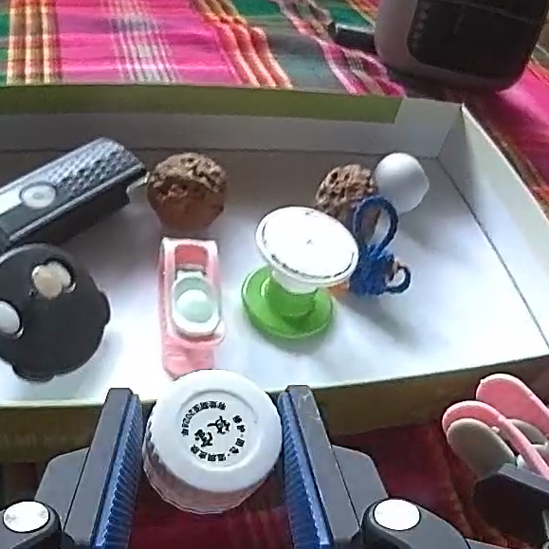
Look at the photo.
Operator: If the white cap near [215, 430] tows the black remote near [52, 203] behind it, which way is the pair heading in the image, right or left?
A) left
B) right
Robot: B
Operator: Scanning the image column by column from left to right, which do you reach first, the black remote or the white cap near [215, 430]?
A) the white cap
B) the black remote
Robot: B
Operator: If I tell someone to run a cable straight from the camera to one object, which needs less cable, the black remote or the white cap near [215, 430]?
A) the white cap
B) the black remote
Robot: A
